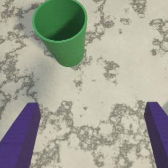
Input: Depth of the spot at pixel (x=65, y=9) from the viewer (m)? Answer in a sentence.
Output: The range from the camera to the spot at pixel (x=65, y=9) is 0.298 m.
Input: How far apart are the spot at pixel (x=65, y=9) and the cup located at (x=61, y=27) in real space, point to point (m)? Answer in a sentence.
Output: The vector from the spot at pixel (x=65, y=9) to the cup located at (x=61, y=27) has a length of 0.040 m.
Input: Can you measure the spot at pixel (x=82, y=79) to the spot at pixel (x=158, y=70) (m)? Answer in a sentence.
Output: Between the spot at pixel (x=82, y=79) and the spot at pixel (x=158, y=70), the distance is 0.136 m.
